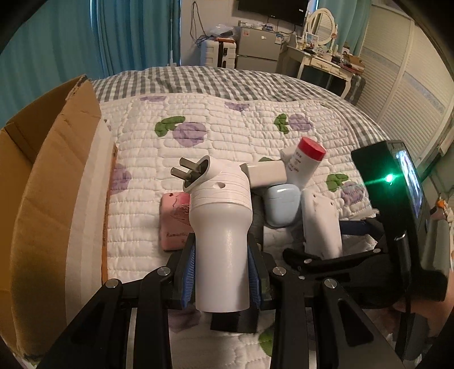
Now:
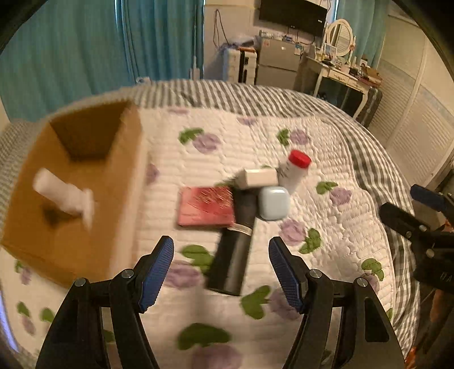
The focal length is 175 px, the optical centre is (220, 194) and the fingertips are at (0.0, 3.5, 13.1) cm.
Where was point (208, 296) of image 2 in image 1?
[217, 339]
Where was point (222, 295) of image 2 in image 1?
[234, 335]
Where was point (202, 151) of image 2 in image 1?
[185, 144]
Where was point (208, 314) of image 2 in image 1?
[221, 363]
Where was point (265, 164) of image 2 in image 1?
[264, 156]
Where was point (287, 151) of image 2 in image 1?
[287, 139]
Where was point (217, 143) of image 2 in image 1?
[204, 133]
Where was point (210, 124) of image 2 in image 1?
[193, 110]
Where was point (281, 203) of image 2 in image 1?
[293, 205]
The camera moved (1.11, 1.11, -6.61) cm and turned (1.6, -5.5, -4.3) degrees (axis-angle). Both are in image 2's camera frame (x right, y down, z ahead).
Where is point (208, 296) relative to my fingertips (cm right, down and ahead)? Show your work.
Match in image 1: (217, 339)
Lens distortion: too large to triangulate
Depth by eye ~ 17.3 cm
Right of the camera ~ -1.3 cm
Down from the camera ~ 11.5 cm
Offset = (right, down, depth) - fingertips = (-1.3, 11.5, 17.3) - (0.0, 3.5, 13.1) = (-1.3, 8.0, 4.2) cm
Would closing now pinch that exact spot? no
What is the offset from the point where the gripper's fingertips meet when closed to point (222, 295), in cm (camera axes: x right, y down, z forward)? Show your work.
Match in image 1: (234, 335)
Lens distortion: too large to triangulate
Depth by eye ~ 17.4 cm
Right of the camera ~ 0.3 cm
Down from the camera ~ 11.3 cm
Offset = (right, down, depth) - fingertips = (0.3, 11.3, 17.4) - (0.0, 3.5, 13.1) = (0.3, 7.8, 4.3) cm
Would closing now pinch that exact spot? no
